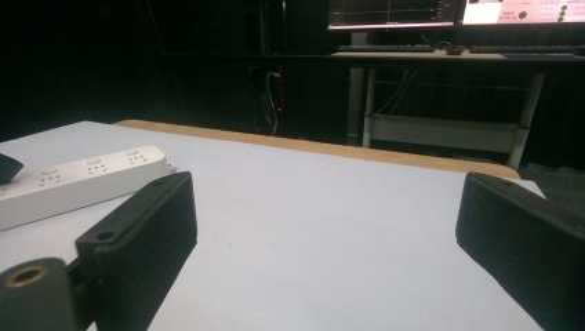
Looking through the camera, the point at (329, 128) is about seven feet away.
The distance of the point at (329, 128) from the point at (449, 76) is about three feet.
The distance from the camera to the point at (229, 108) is six feet.
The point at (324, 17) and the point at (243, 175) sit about six feet from each other.
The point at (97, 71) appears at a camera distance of four feet.
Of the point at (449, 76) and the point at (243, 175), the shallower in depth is the point at (243, 175).
